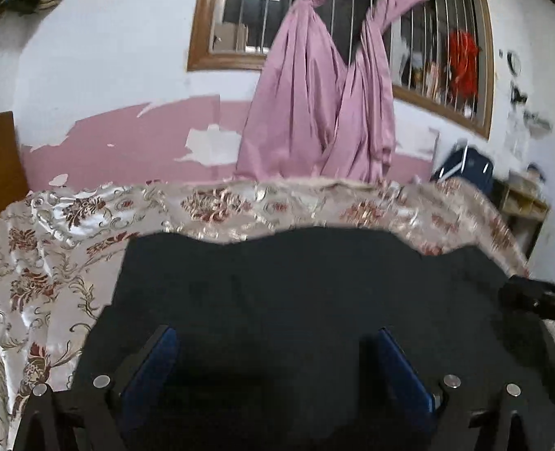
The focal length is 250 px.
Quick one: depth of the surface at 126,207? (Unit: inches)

Maybe 24.4 in.

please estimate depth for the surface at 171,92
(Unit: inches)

I'd say 31.6 in.

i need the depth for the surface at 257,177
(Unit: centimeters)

That's 98.5 cm.

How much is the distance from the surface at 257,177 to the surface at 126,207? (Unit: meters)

Looks like 0.518 m.

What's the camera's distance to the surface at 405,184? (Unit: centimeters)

Somewhere near 108.0 cm.

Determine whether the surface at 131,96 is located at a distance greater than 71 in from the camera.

No.

